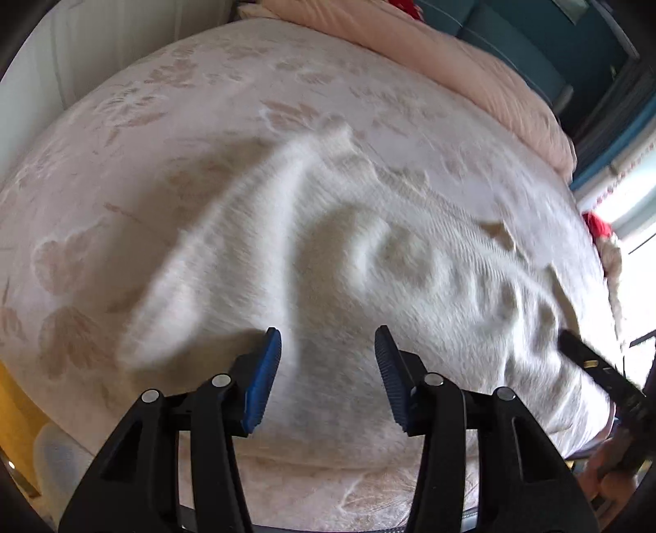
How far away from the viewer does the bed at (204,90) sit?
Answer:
It's about 9.6 in away.
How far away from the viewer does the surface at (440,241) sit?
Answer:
It's about 9.4 in away.
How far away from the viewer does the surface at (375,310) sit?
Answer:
It's about 6.9 in away.
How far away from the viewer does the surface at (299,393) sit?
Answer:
It's about 5.6 in away.
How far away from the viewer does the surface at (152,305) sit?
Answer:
It's about 5.0 in away.
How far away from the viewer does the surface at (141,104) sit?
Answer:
It's about 7.9 in away.
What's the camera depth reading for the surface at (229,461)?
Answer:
1.7 in, roughly.
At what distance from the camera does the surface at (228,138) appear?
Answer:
That's 8.6 in.
